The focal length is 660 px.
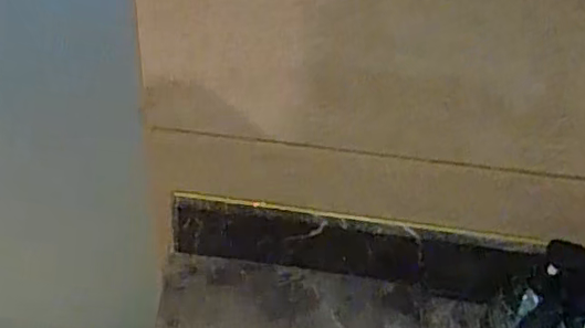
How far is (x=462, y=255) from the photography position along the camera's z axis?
79.8cm

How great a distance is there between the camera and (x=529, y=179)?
2.364 ft

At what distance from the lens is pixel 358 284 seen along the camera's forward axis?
82.0 centimetres

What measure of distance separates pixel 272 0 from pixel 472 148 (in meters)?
0.271

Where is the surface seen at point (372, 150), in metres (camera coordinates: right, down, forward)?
(0.082, -0.014, 0.695)

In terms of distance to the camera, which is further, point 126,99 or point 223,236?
point 223,236

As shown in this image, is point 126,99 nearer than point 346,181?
Yes

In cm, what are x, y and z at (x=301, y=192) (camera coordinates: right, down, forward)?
(0.9, 3.2, 73.6)

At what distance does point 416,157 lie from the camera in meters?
0.697

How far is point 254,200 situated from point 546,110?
0.318 meters

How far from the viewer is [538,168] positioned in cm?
70.9

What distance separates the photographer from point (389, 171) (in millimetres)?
714

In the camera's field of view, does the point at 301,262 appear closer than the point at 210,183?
No

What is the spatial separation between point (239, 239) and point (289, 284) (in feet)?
0.274

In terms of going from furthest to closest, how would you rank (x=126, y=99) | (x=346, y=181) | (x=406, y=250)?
(x=406, y=250)
(x=346, y=181)
(x=126, y=99)

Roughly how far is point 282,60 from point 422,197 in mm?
225

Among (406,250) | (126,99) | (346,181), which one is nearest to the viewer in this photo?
(126,99)

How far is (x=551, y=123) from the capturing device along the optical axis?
67.1cm

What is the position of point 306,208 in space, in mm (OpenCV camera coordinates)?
(16, 50, 757)

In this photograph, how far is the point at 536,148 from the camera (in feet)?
2.272

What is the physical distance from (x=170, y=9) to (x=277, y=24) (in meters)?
0.109

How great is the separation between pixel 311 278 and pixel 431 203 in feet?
0.578

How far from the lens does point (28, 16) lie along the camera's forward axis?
599 mm
